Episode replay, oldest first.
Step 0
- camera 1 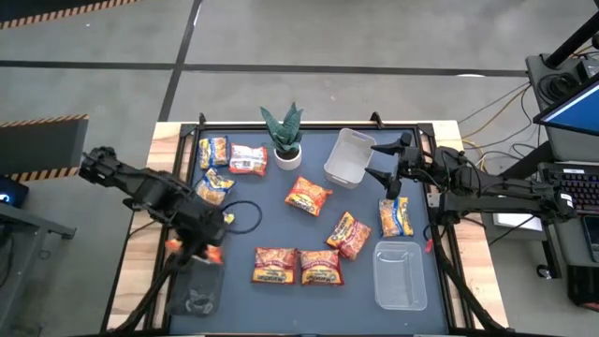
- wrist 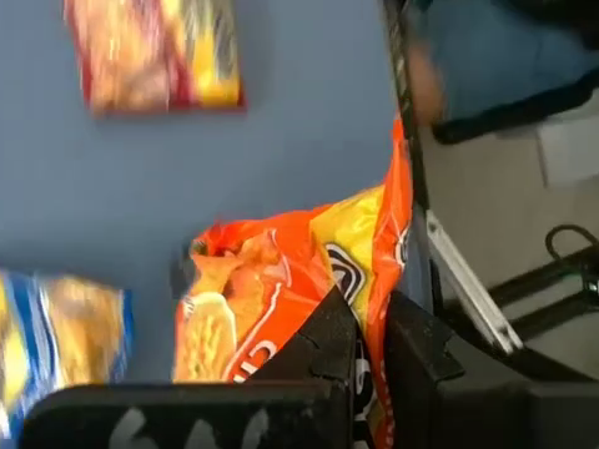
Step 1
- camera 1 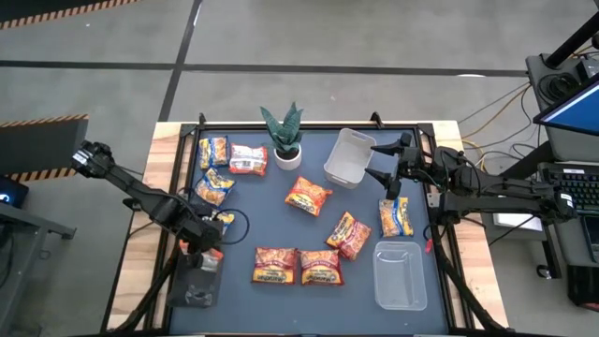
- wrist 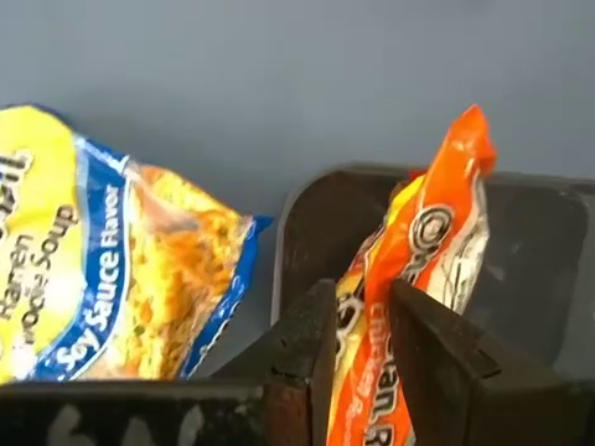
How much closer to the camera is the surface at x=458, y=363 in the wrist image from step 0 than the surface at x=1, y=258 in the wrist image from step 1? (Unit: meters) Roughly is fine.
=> 0.10 meters
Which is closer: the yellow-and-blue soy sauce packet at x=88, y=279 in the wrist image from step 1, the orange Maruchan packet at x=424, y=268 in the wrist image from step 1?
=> the orange Maruchan packet
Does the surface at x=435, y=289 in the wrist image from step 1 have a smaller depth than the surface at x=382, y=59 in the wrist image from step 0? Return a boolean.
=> true
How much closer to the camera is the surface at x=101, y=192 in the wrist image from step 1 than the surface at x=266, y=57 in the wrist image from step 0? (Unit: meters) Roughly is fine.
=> 0.17 meters
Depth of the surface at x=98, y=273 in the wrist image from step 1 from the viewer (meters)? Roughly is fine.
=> 0.16 meters
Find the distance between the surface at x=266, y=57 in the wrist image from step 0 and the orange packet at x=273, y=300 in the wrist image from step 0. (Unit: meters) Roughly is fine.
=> 0.27 meters
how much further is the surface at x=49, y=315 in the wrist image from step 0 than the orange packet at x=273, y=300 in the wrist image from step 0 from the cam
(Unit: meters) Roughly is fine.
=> 0.17 meters
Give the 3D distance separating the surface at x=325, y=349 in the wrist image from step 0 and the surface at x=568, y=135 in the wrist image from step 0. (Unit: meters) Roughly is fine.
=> 0.65 meters
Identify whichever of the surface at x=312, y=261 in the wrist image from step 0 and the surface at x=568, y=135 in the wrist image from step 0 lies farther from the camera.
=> the surface at x=568, y=135 in the wrist image from step 0
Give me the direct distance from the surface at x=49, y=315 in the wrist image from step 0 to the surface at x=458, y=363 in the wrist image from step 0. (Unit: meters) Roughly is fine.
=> 0.29 meters
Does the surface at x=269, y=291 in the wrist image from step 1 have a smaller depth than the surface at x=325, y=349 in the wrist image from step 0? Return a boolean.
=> false
